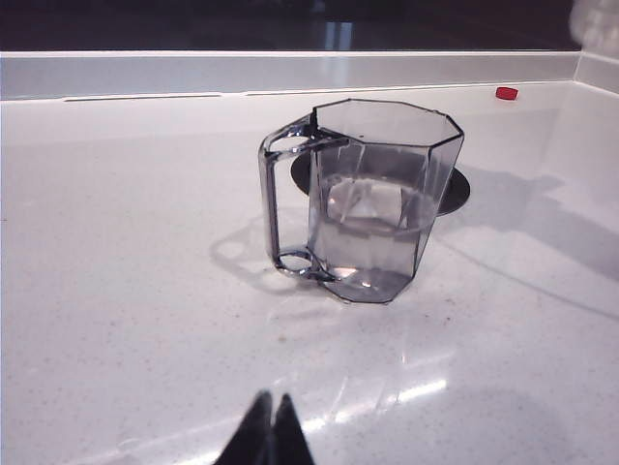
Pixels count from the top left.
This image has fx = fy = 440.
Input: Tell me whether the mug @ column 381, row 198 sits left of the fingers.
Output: nope
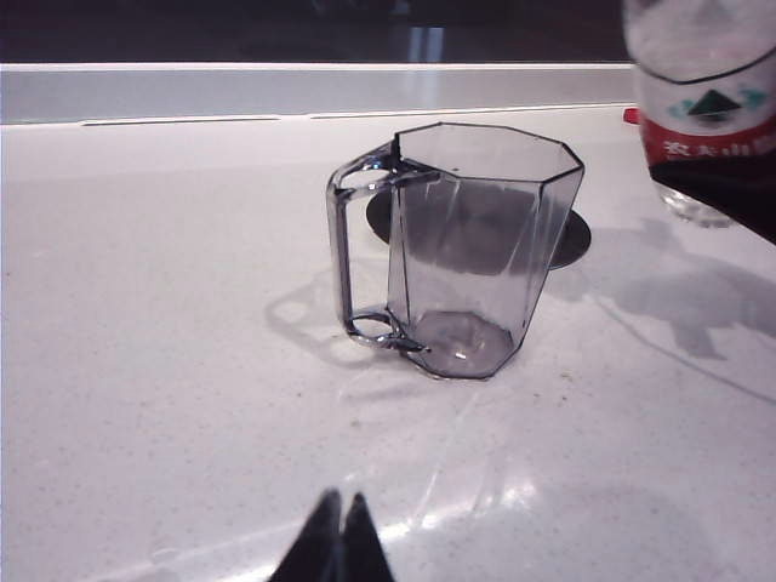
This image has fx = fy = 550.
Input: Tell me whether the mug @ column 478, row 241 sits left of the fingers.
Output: nope
